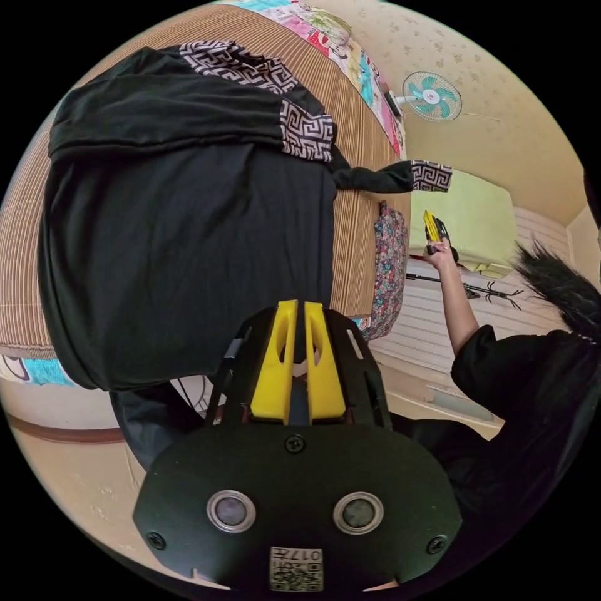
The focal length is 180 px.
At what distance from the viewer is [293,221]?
248 mm

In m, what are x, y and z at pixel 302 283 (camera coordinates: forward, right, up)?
(0.289, -0.002, 0.037)

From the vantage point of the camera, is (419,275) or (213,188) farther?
(419,275)

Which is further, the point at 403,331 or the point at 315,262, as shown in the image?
the point at 403,331

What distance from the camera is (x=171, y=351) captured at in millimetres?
151

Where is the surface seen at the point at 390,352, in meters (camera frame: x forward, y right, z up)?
(2.073, 1.122, -0.589)

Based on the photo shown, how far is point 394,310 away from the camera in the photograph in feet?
2.31

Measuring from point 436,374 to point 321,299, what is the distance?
2179 mm

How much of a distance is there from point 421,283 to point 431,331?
22.31 inches

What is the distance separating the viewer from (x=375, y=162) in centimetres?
44.4

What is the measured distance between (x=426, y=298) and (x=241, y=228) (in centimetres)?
215.7

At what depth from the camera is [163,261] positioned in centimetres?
13.3

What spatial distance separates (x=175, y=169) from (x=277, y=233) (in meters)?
0.15

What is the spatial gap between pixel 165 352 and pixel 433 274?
2242 millimetres

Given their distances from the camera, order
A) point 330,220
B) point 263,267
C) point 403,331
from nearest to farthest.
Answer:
1. point 263,267
2. point 330,220
3. point 403,331

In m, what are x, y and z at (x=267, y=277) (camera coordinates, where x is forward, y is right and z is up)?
(0.235, -0.049, 0.040)

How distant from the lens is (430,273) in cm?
167.9

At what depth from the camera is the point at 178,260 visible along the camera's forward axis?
144mm

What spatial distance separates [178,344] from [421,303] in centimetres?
222.9

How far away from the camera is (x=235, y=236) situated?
0.19 m

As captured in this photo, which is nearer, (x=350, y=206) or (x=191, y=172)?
(x=191, y=172)

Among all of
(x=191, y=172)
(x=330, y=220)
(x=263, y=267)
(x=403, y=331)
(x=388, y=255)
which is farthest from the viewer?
(x=403, y=331)

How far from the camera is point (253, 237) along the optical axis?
206 mm
